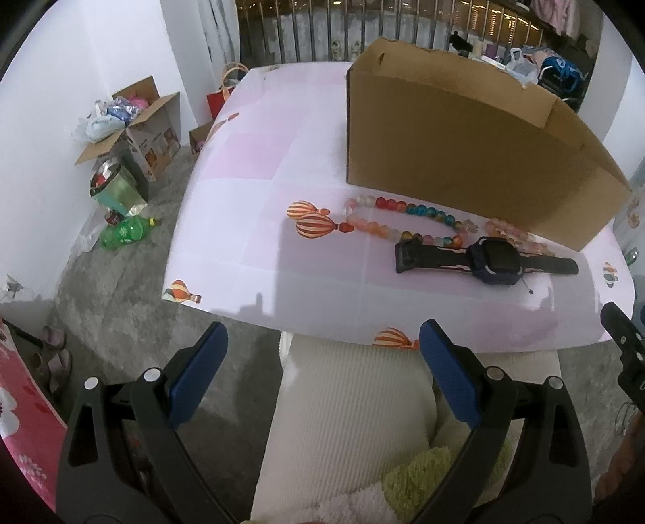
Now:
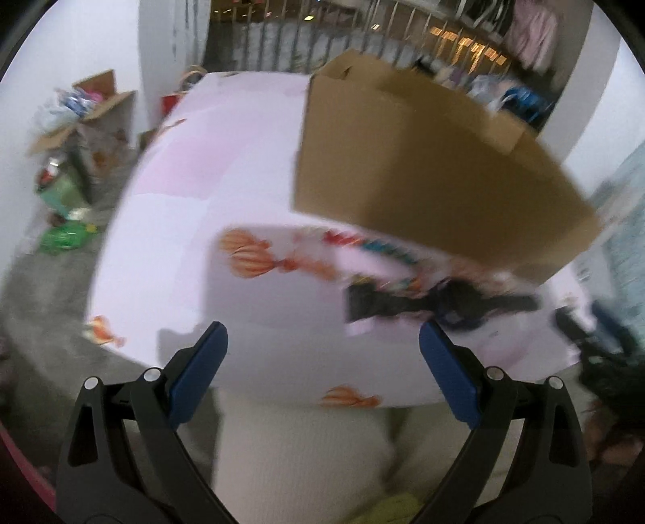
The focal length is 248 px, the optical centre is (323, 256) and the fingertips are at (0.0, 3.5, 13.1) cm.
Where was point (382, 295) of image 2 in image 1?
[426, 250]
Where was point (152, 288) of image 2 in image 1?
[226, 254]
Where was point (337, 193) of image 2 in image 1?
[384, 165]
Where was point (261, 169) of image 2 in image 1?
[315, 151]
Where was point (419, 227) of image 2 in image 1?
[459, 193]
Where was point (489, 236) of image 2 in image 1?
[522, 200]
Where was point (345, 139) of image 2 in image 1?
[385, 119]
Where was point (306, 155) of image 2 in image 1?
[353, 136]
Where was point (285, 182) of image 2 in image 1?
[338, 160]
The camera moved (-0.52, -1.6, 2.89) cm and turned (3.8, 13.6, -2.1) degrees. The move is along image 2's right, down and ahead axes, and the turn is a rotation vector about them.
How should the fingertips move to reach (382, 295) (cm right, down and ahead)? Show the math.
Same point in image 1: (426, 250)
Lens distortion: small
With the camera's turn undone = (426, 250) rotated by (-3.8, -13.6, 2.1) degrees = (362, 269)
Disparity in y = 269 - 295 = -26 px
Pixels from centre = 269 - 256 = 13 px
Depth = (focal length * move down - pixels from centre * move ahead) / disparity = (248 * (-1.6) - 13 * 2.89) / (-26) = (-396.8 - 37.57) / (-26) = -434.37 / (-26) = 16.7 cm
Right of the camera = (x - centre x) * depth / focal length = (382 - 323) * 16.7 / 248 = 4.0 cm
Down from the camera = (y - centre y) * depth / focal length = (295 - 256) * 16.7 / 248 = 2.6 cm
Offset = (right, down, depth) - fingertips = (4.0, 2.6, 16.7) - (0.0, 3.5, 13.1) = (4.0, -0.9, 3.6) cm
Between the fingers? no
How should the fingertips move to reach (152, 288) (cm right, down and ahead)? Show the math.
Same point in image 1: (226, 254)
Lens distortion: too large to triangulate
Depth by eye: about 13.8 cm
Right of the camera: about -11.6 cm
Down from the camera: about 2.1 cm
Offset = (right, down, depth) - fingertips = (-11.6, 2.1, 13.8) - (0.0, 3.5, 13.1) = (-11.6, -1.4, 0.7) cm
Between the fingers? no
